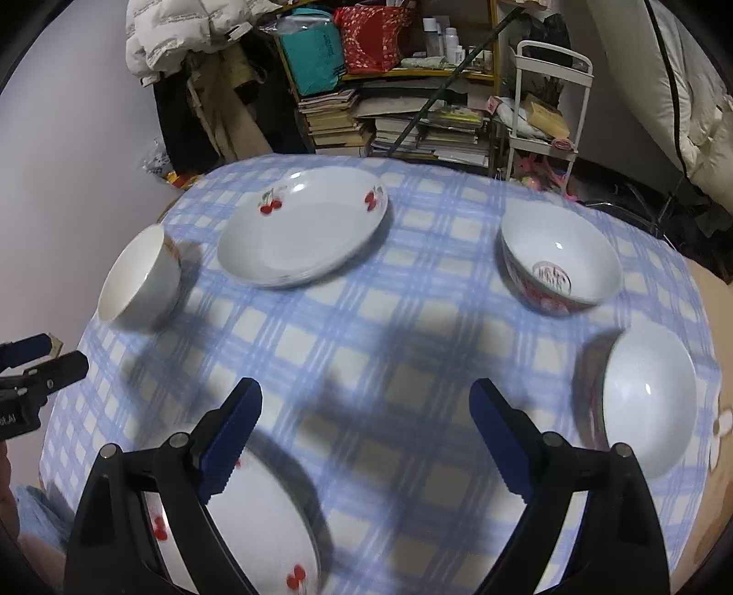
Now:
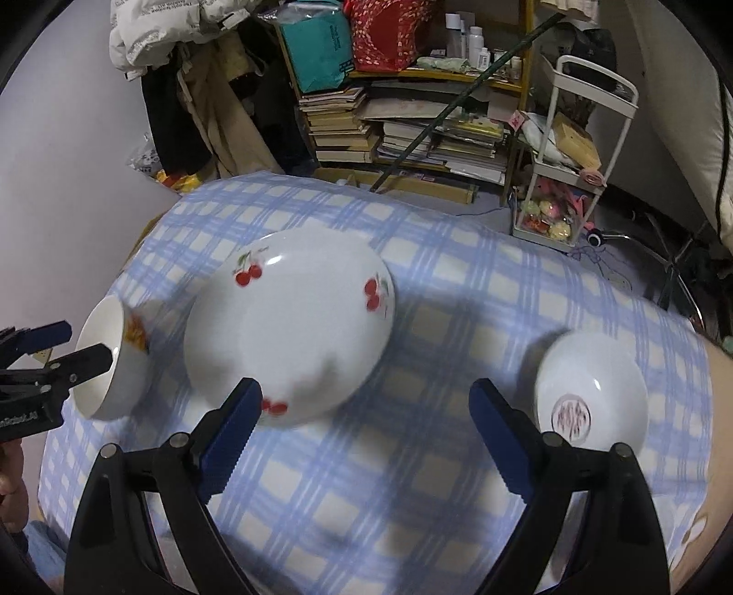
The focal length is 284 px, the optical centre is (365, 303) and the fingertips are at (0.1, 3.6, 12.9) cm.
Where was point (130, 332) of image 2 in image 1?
[169, 242]
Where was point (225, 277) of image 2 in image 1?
[251, 209]
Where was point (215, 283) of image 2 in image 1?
[242, 214]
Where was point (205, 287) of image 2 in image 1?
[233, 218]
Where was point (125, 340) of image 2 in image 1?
[163, 249]
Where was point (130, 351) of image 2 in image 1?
[166, 260]
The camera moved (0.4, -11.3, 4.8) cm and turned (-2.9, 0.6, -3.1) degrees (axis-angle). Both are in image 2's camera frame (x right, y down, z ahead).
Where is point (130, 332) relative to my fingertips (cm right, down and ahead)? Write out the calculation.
Same point in image 1: (169, 242)
Lens distortion: too large to triangulate
Estimated depth: about 18.9 cm
Right of the camera: about -21.2 cm
Down from the camera: about 2.6 cm
From the fingertips = (right, down, depth) - fingertips = (-21.2, 2.6, 18.9) - (0.1, 3.6, 12.9) = (-21.3, -1.0, 6.0) cm
Between the fingers? no
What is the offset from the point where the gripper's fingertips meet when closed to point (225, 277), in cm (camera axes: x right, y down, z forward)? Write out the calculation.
Same point in image 1: (251, 209)
Lens distortion: too large to triangulate
Estimated depth: about 25.8 cm
Right of the camera: about -14.0 cm
Down from the camera: about -2.7 cm
From the fingertips = (right, down, depth) - fingertips = (-14.0, -2.7, 25.8) - (0.1, 3.6, 12.9) = (-14.1, -6.3, 12.9) cm
Between the fingers? no
